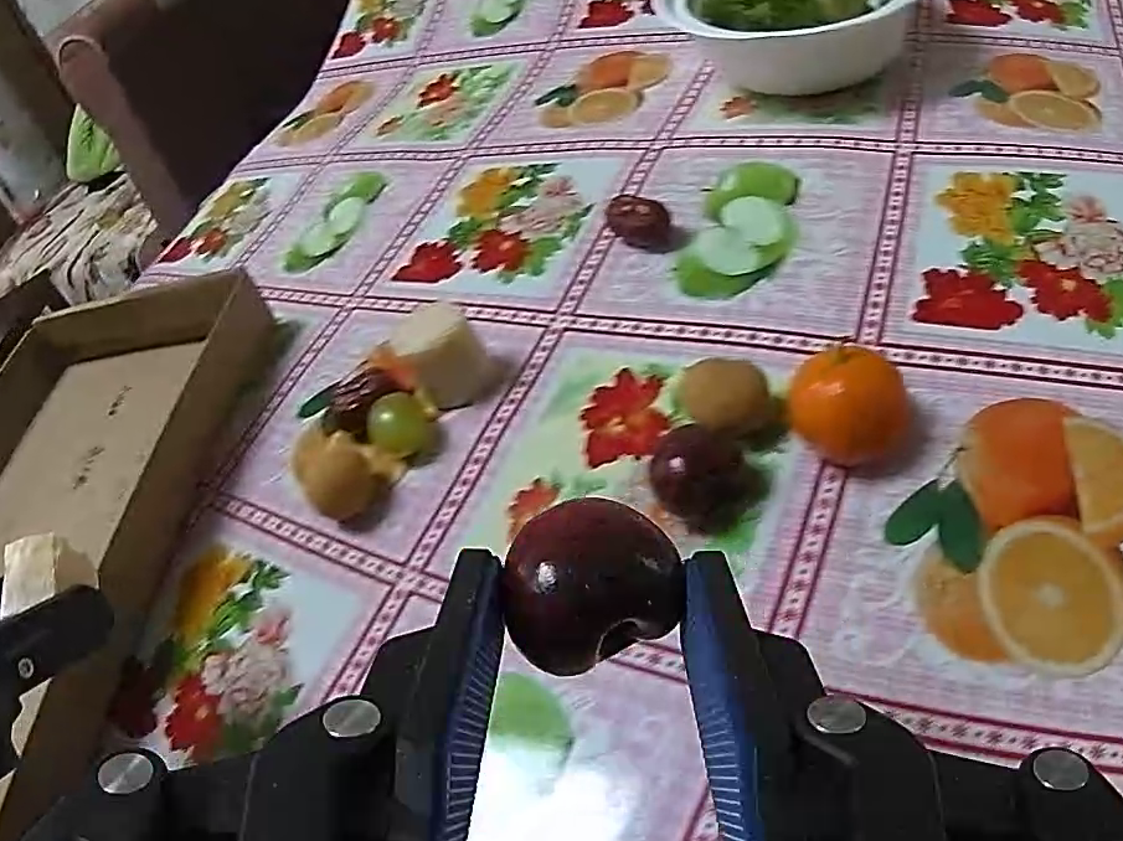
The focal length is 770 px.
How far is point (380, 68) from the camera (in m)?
0.566
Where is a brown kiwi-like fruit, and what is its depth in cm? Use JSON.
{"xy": [724, 396], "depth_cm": 23.4}
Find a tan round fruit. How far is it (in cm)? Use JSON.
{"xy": [335, 475], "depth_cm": 26.4}
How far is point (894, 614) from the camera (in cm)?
18.7
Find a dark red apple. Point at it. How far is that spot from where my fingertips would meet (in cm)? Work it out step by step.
Where the fingertips would meet: pixel (591, 587), depth: about 12.9 cm
Dark red apple: pixel (590, 584), depth: about 10.7 cm
Ahead = object depth - fingertip depth = 10.7 - 12.9 = -2.2 cm
Right of the fingertips: about 0.0 cm
Down from the fingertips: about -0.7 cm
Distance = sqrt(ahead^2 + right^2 + down^2) = sqrt((-2.2)^2 + 0.0^2 + (-0.7)^2) = 2.3 cm
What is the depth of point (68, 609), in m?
0.168
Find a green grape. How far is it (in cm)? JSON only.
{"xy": [401, 427], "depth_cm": 27.8}
